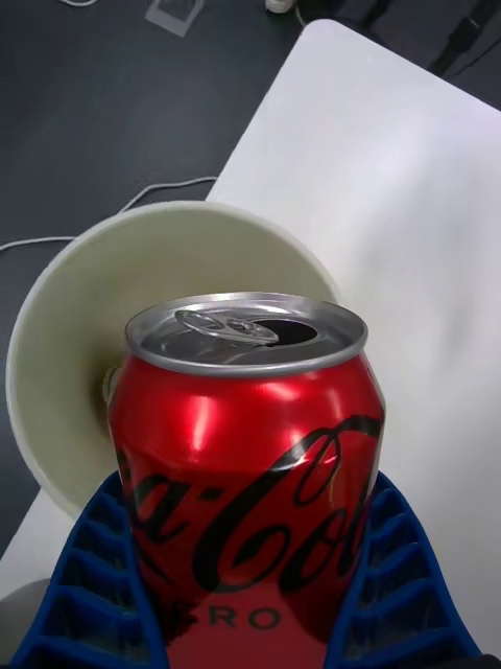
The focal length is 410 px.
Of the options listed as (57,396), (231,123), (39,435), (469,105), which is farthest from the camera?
(231,123)

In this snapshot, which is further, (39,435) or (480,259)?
(480,259)

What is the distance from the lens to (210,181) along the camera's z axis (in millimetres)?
1380

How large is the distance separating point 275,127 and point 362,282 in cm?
24.5

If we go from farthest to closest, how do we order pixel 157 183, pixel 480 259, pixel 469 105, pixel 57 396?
1. pixel 157 183
2. pixel 469 105
3. pixel 480 259
4. pixel 57 396

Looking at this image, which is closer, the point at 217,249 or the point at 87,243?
the point at 87,243

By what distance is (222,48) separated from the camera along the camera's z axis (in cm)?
151.0

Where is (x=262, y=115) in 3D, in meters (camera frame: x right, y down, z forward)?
(0.019, -0.303, 0.559)

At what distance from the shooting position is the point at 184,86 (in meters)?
1.46

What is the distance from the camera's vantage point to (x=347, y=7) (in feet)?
5.15

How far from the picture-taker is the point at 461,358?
528mm

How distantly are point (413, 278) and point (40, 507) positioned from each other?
1.714 feet

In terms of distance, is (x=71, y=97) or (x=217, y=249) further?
(x=71, y=97)

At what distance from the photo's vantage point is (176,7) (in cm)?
152.0

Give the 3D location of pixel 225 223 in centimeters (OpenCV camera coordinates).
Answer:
(-1.5, -7.3, 26.4)

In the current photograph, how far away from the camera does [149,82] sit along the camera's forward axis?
4.726ft

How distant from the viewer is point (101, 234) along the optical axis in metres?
0.25

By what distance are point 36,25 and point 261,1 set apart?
836mm

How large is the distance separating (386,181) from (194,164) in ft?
3.22

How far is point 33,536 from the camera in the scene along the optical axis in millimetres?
426

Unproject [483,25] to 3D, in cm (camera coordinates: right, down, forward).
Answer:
(52.8, -69.8, 91.6)

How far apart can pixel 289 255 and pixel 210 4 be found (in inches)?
69.43

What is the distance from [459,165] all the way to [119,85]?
4.241 feet
